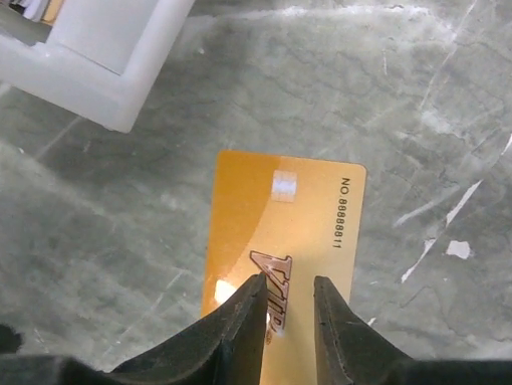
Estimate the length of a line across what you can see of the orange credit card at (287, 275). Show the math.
Physical span ~ 5.4 cm
Endpoints: (205, 264), (351, 284)
Span in the image = sqrt((351 - 205)**2 + (284 - 264)**2) = 147 px
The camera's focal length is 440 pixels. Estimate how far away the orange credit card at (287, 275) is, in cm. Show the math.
Distance = focal length * physical span / span in the image = 440 * 5.4 / 147 = 16.2 cm
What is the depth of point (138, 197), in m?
0.165
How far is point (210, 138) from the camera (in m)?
0.158
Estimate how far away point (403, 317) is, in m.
0.150
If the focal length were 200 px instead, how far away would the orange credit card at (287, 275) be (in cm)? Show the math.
Distance = focal length * physical span / span in the image = 200 * 5.4 / 147 = 7.3 cm
